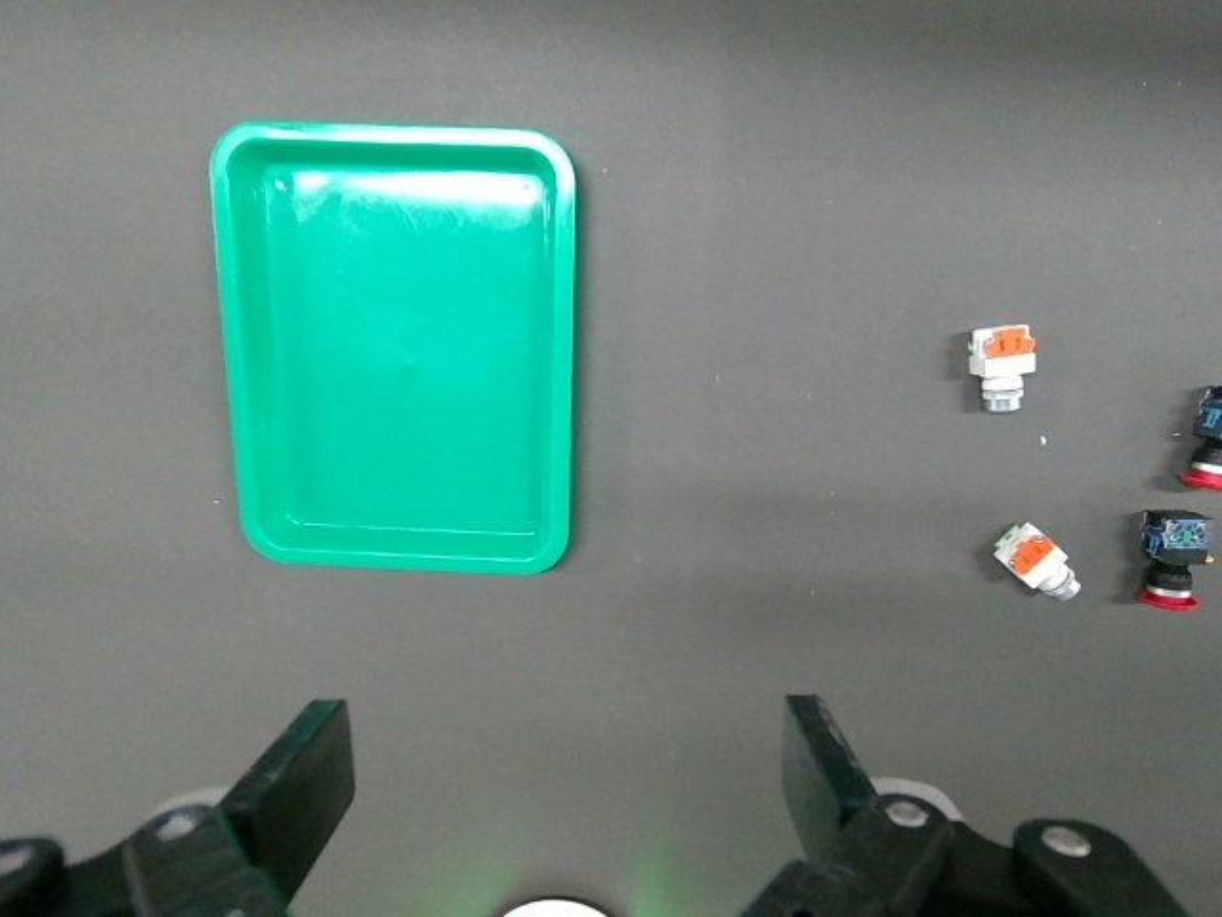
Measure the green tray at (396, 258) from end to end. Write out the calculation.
Physical size ≈ 32.9 cm
Edges: (387, 566), (394, 127)
Size in the image = √((394 − 387)² + (566 − 127)²) = 439 px
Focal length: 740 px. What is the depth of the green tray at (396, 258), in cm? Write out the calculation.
Distance = focal length × physical size / size in the image = 740 × 32.9 / 439 = 55.5 cm
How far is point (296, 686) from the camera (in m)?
0.654
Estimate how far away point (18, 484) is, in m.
0.617
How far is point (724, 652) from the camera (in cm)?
63.2
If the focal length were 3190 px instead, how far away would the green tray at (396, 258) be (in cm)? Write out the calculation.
Distance = focal length × physical size / size in the image = 3190 × 32.9 / 439 = 239.1 cm
